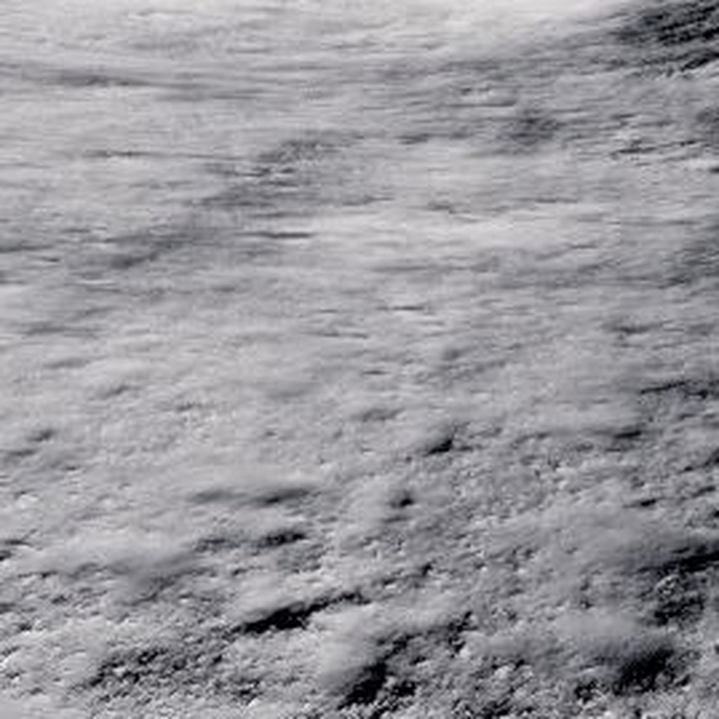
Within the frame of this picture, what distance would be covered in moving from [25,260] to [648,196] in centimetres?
1427

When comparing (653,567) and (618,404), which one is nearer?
(653,567)

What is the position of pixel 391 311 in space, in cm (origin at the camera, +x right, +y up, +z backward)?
(48, 62, -1406)

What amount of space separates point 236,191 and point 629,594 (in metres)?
15.3

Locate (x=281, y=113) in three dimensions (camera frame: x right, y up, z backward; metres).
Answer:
(-2.66, 7.75, -30.98)

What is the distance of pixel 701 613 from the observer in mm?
7146

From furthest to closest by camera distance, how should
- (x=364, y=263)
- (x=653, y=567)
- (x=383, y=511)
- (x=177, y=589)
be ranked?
(x=364, y=263) > (x=383, y=511) > (x=653, y=567) > (x=177, y=589)

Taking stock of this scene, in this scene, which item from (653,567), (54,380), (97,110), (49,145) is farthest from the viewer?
(97,110)

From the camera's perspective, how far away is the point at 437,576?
7.59 m

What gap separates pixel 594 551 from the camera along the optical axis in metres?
8.00

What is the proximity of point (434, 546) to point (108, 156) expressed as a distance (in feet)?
56.6

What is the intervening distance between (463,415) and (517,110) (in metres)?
24.5

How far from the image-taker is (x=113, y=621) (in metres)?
6.71

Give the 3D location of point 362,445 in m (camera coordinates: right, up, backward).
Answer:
(0.02, -1.05, -9.91)

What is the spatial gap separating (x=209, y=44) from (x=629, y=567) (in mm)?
48816

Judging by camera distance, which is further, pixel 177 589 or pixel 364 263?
pixel 364 263

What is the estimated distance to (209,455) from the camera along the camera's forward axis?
9.41 m

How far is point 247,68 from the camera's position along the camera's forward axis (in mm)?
43934

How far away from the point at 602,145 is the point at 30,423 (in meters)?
21.7

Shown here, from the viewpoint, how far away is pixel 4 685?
19.4 feet

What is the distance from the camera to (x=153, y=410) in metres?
10.3

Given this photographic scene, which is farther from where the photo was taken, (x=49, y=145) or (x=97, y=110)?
(x=97, y=110)

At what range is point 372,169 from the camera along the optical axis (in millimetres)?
23414
